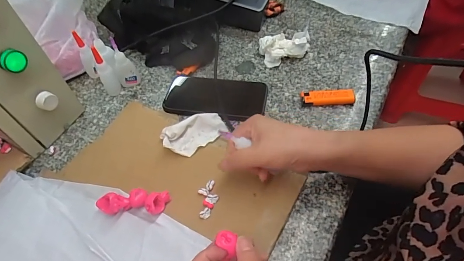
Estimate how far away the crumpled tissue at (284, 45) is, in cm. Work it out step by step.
Edge pixels: (259, 51), (310, 39)
Real size ≈ 9.6 cm
Apparent size = √((310 - 259)² + (51 - 39)²) = 52 px
Focal length ≈ 290 px
Distance from the camera = focal length · real size / apparent size = 290 · 9.6 / 52 = 53.5 cm
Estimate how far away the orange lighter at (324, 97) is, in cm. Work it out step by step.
Edge pixels: (301, 98), (355, 96)
Real size ≈ 8.5 cm
Apparent size = √((355 - 301)² + (98 - 96)²) = 54 px
Distance from the camera = focal length · real size / apparent size = 290 · 8.5 / 54 = 45.6 cm
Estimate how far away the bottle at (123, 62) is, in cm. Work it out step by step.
Edge pixels: (112, 37), (128, 87)
Real size ≈ 8.9 cm
Apparent size = √((128 - 112)² + (87 - 37)²) = 52 px
Distance from the camera = focal length · real size / apparent size = 290 · 8.9 / 52 = 49.6 cm
